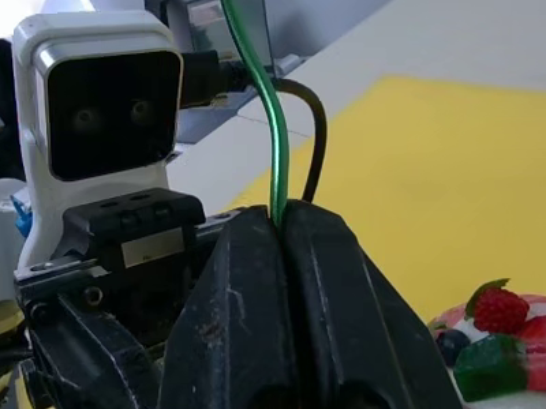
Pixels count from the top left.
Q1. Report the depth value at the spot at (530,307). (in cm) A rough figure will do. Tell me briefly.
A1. Depth: 22 cm.

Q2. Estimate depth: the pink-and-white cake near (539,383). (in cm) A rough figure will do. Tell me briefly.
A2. 19 cm.

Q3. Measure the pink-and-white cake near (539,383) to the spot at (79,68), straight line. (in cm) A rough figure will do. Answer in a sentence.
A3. My estimate is 18 cm.

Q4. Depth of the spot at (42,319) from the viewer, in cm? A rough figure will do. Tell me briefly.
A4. Somewhere near 13 cm.

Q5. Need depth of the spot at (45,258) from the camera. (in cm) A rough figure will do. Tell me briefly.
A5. 17 cm, roughly.

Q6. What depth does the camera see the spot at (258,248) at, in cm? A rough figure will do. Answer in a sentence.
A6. It's roughly 8 cm from the lens.

